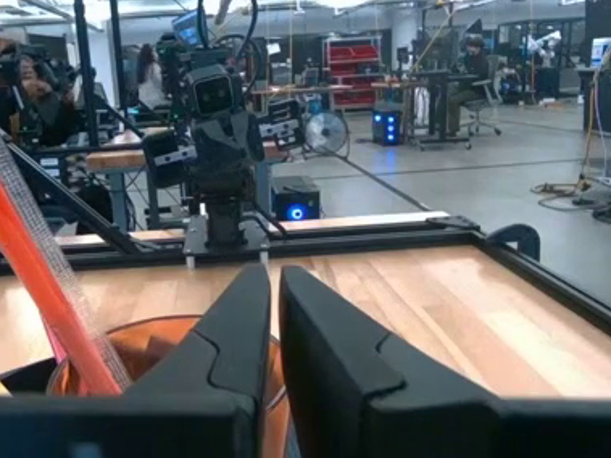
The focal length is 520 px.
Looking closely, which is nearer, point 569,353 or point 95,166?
point 569,353

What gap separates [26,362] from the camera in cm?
51.7

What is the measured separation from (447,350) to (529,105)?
5595 millimetres

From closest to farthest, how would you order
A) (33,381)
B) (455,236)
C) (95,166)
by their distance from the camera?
(33,381) → (455,236) → (95,166)

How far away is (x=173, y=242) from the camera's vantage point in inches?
33.19

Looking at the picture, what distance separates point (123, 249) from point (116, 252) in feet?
0.067

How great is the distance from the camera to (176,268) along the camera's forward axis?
2.558 ft

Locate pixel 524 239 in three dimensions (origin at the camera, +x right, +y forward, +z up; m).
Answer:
(0.307, 0.794, -0.013)

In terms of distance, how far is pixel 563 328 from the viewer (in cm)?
59.8

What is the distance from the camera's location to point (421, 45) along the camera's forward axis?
5.295 m

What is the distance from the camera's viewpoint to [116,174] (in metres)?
1.965

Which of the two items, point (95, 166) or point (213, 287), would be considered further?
point (95, 166)

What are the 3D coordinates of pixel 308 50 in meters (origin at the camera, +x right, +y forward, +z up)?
(0.017, 5.045, 1.738)

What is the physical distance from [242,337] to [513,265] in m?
0.738

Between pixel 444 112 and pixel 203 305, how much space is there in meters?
5.093

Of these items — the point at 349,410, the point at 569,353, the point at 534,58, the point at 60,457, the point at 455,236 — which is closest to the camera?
the point at 60,457

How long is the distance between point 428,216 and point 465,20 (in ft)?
16.596

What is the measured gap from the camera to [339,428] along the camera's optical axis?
0.072m

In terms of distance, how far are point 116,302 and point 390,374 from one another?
0.659 m

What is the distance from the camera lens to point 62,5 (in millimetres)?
4315

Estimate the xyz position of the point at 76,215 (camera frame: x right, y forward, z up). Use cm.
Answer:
(-35.4, 75.9, 2.1)

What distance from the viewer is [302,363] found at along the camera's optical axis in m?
0.088
